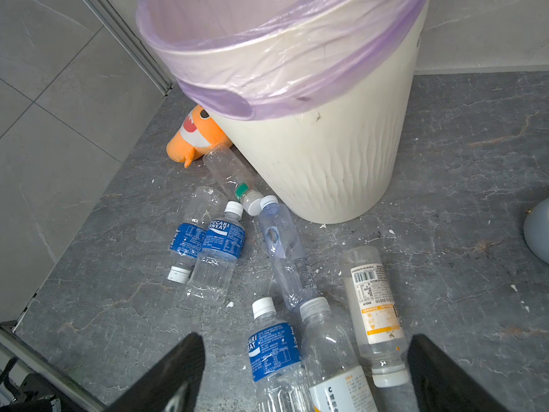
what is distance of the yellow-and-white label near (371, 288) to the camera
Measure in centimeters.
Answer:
29.1 centimeters.
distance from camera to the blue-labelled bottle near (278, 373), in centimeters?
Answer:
27.7 centimeters.
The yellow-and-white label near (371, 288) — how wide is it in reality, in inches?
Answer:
1.7 inches.
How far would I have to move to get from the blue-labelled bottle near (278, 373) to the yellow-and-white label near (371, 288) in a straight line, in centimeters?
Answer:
14.5 centimeters.
